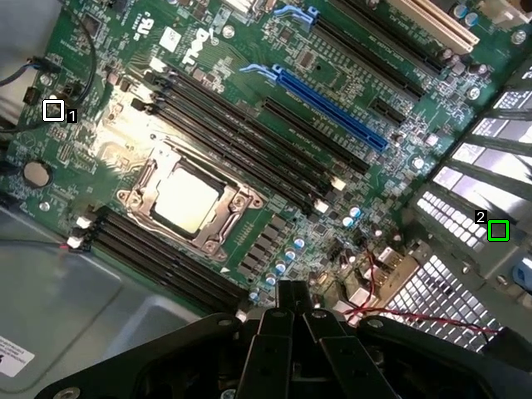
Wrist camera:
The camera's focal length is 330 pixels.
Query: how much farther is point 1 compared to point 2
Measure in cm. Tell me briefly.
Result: 9.2 cm farther.
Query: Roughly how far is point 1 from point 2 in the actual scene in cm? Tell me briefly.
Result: Close to 30.2 cm.
